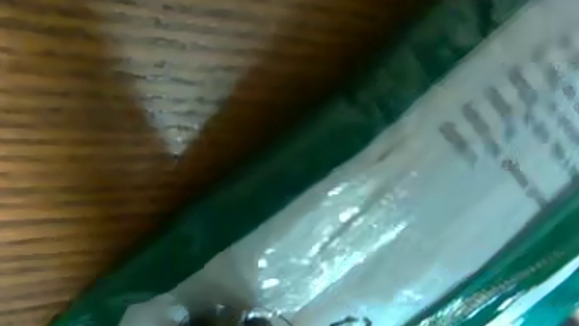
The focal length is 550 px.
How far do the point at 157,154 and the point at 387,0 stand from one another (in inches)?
1.40

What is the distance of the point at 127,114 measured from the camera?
0.200 feet

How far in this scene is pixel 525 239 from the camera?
11.9 cm

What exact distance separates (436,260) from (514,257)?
0.024 meters

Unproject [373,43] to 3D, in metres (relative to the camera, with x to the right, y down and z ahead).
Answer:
(0.011, -0.017, 0.077)

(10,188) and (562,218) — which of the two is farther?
(562,218)

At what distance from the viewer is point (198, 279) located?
79 millimetres

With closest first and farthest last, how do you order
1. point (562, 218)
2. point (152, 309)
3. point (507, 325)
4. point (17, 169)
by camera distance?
point (17, 169) < point (152, 309) < point (562, 218) < point (507, 325)

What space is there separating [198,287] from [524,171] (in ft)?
0.210

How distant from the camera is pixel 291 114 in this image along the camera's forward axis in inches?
3.01

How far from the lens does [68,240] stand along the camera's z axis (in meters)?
0.069

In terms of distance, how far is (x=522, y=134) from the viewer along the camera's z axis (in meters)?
0.098

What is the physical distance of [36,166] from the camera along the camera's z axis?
5.9 centimetres

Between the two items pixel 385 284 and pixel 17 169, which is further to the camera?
pixel 385 284

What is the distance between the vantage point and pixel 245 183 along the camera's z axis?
0.254 ft

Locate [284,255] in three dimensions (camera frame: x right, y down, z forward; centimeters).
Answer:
(-0.1, 1.4, 8.5)
